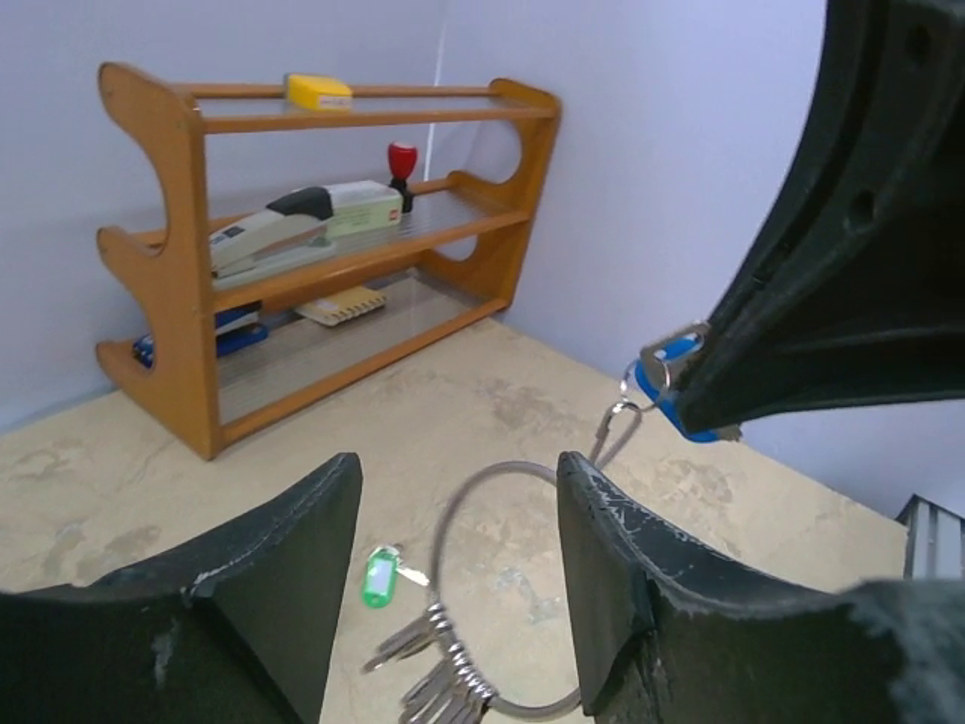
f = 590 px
**Question:** To close the sideways distance to the stapler, should the arm shift right or left as seen by the wrist camera?
**Answer:** left

**Question:** After a horizontal flip of this photo, the gripper would be on which side of the stapler: left or right?
**Answer:** left

